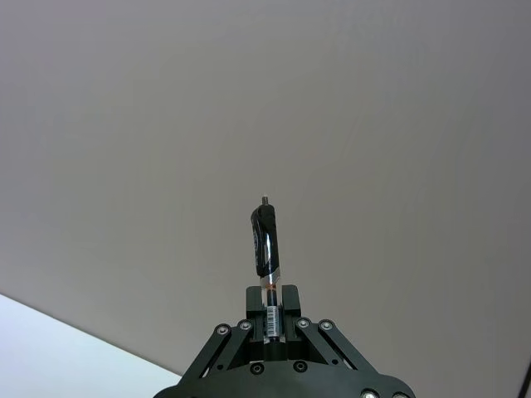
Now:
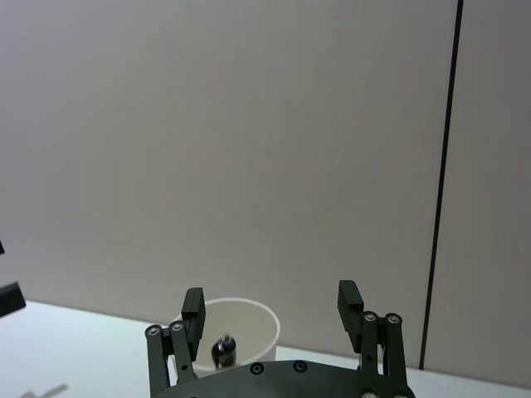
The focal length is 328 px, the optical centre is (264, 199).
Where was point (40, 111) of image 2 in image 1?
[69, 76]
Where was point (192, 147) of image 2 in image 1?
[240, 153]
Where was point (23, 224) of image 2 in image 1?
[20, 202]
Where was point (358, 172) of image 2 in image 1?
[453, 229]
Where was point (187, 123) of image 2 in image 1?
[242, 124]
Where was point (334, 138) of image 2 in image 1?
[431, 180]
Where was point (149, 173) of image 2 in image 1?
[180, 174]
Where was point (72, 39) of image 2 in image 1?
out of view
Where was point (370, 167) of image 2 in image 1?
[471, 226]
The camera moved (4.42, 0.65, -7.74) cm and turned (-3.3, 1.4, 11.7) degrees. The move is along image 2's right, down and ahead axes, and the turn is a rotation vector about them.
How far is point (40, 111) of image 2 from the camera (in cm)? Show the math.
Match in image 1: (69, 76)
Lens distortion: small
With the camera's turn undone = (69, 76) rotated by (3.3, -1.4, -11.7) degrees = (30, 97)
Shift in y = 97 - 111 = -14 px
Pixels from centre = 97 - 199 = -102 px
Depth = (focal length * move down - pixels from centre * move ahead) / shift = (328 * 0.65 - (-102) * (-7.74)) / (-14) = (213.2 - 789.48) / (-14) = -576.28 / (-14) = 41.2 cm
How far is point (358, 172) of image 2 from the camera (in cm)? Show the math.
Match in image 1: (453, 229)
Lens distortion: small
With the camera's turn undone = (453, 229) rotated by (3.3, -1.4, -11.7) degrees = (443, 172)
Shift in x = 443 - 358 = 85 px
Pixels from centre = 443 - 264 = 179 px
Depth = (focal length * move right - pixels from centre * move ahead) / shift = (328 * 4.42 - 179 * (-7.74)) / 85 = (1449.76 - (-1385.46)) / 85 = 2835.22 / 85 = 33.4 cm
